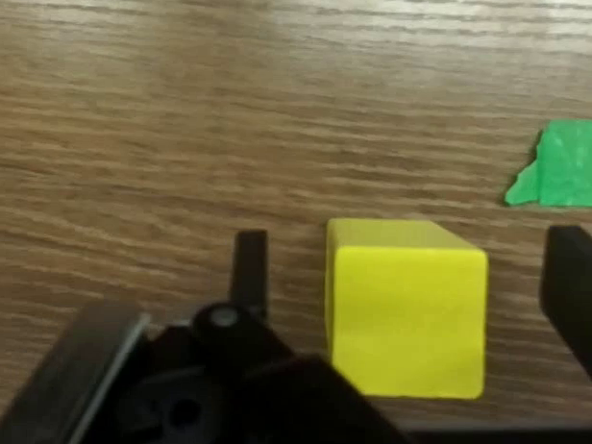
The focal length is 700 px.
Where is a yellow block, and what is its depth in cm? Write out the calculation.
Location: (409, 322)
Endpoints: (324, 306), (486, 311)
Apparent span = sqrt((486 - 324)**2 + (311 - 306)**2) = 162 px
True span ~ 3.5 cm
Depth = focal length * true span / apparent span = 700 * 3.5 / 162 = 15.1 cm
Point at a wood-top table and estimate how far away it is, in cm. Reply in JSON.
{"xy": [57, 85], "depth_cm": 20.5}
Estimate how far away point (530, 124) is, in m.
0.201
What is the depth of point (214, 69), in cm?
20.3
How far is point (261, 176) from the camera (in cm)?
20.5
